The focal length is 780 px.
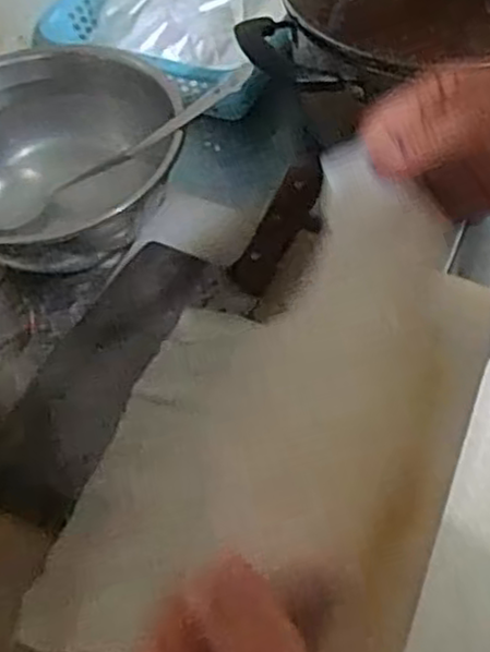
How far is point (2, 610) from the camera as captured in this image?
1.656 feet

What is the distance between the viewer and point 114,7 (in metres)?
0.732

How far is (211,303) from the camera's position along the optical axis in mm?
581

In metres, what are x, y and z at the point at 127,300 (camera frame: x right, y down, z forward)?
(-0.087, -0.022, 0.606)

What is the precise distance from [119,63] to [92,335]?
0.759 ft

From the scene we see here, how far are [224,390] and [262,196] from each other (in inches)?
7.35

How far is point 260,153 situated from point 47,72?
194 millimetres

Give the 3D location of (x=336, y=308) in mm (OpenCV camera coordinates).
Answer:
(69, -15, 587)

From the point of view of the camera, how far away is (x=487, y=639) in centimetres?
127.8

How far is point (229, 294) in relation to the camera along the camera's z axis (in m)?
0.584

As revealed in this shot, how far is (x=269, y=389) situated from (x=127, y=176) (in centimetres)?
20.2

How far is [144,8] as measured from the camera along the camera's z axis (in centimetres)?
70.0

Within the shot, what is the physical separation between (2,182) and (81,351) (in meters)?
0.159

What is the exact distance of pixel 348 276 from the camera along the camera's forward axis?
60.2cm

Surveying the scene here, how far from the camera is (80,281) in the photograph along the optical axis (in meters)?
0.636

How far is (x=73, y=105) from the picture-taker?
0.682 metres

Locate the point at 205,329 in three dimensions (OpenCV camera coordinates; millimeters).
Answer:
(-27, 1, 570)
